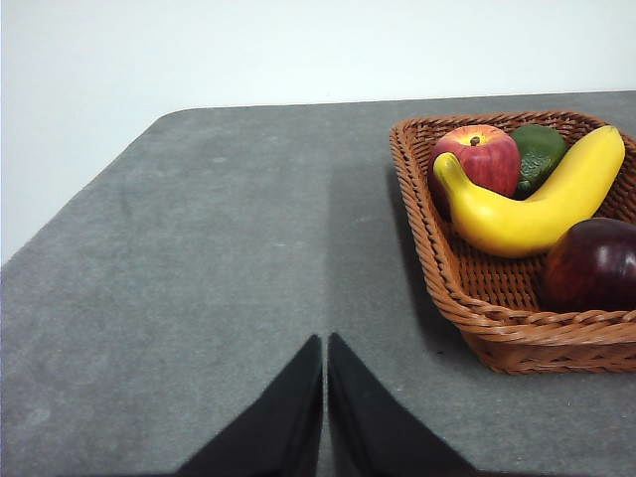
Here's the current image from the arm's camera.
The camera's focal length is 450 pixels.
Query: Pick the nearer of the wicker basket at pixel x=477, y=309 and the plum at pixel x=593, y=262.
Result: wicker basket
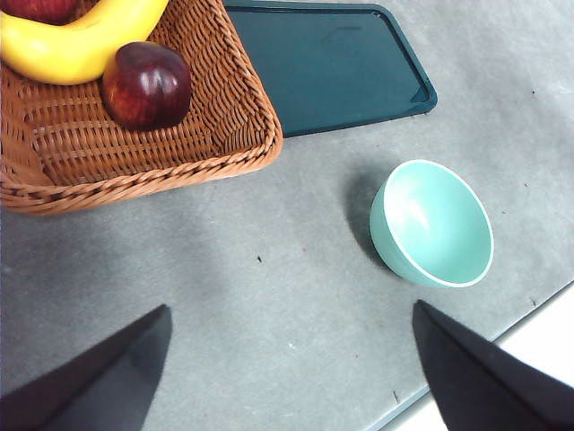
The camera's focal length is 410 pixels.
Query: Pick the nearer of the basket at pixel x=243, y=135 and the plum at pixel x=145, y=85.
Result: plum
